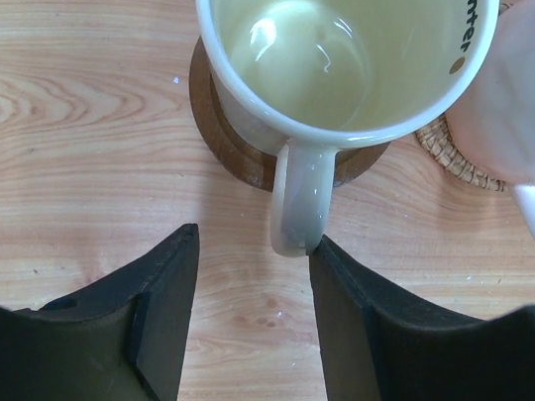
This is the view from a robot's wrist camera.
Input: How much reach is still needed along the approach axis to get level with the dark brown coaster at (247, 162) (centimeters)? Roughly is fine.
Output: ~5 centimetres
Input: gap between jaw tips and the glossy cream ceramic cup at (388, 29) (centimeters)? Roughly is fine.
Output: ~10 centimetres
